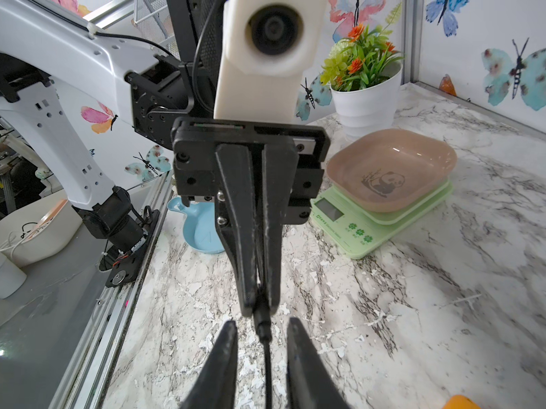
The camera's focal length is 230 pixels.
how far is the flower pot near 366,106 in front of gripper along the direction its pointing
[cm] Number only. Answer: 39.2
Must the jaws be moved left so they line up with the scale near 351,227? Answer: No
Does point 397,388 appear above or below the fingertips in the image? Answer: Below
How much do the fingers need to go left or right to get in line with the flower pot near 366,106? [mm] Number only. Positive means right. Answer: 202
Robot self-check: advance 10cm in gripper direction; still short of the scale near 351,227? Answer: Yes
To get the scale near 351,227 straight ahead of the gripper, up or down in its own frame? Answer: down
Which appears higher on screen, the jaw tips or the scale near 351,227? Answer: The scale near 351,227
